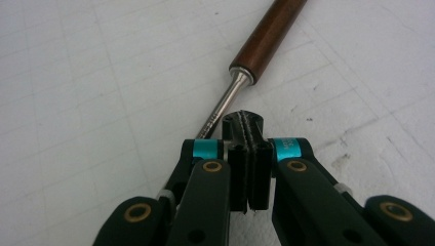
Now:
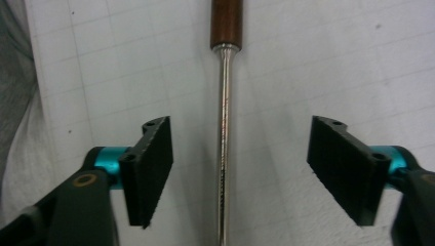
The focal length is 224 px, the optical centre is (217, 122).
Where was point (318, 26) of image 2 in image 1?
[168, 19]
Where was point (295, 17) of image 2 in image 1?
[150, 17]
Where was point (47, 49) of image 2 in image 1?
out of view
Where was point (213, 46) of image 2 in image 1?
moved
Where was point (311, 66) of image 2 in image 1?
[164, 46]
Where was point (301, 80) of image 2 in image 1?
[156, 58]
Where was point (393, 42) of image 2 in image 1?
[229, 20]
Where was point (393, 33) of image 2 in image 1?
[228, 14]
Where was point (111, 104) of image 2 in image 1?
out of view
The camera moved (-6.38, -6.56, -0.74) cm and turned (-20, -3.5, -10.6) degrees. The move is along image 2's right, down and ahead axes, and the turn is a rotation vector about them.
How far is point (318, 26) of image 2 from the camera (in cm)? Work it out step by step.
Match in image 1: (168, 19)
Lens distortion: small
Corrected for the turn = (168, 19) rotated by (20, 3.5, 10.6) degrees = (204, -106)
Parallax in y = -106 - 26 = -132 px
Pixels from centre = -106 - 122 = -228 px
Depth = (focal length * move down - pixels from centre * move ahead) / parallax = (224 * (-6.56) - (-228) * (-0.74)) / (-132) = (-1469.44 - 168.72) / (-132) = -1638.16 / (-132) = 12.4 cm
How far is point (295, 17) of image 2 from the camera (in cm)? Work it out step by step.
Match in image 1: (150, 17)
Lens distortion: small
Corrected for the turn = (150, 17) rotated by (20, 3.5, 10.6) degrees = (182, -113)
Parallax in y = -113 - 17 = -130 px
Pixels from centre = -113 - 122 = -235 px
Depth = (focal length * move down - pixels from centre * move ahead) / parallax = (224 * (-6.56) - (-235) * (-0.74)) / (-130) = (-1469.44 - 173.9) / (-130) = -1643.34 / (-130) = 12.6 cm
